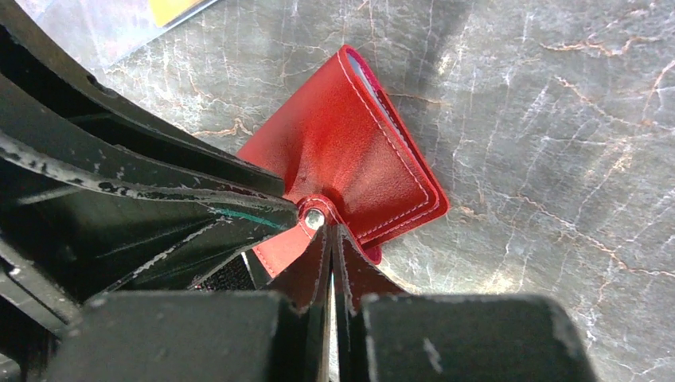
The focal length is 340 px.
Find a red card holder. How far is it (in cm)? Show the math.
Location: (333, 142)
Endpoints: (291, 97), (419, 225)
Span in the image = sqrt((419 - 291)**2 + (225 - 97)**2) = 181 px
Physical span ~ 7.7 cm
Distance from the camera = focal length * physical span / span in the image = 340 * 7.7 / 181 = 14.5 cm
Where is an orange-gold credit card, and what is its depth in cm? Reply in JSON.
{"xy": [165, 17], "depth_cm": 19.8}
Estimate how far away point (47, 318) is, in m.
0.095
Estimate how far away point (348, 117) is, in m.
0.137
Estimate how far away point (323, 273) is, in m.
0.091
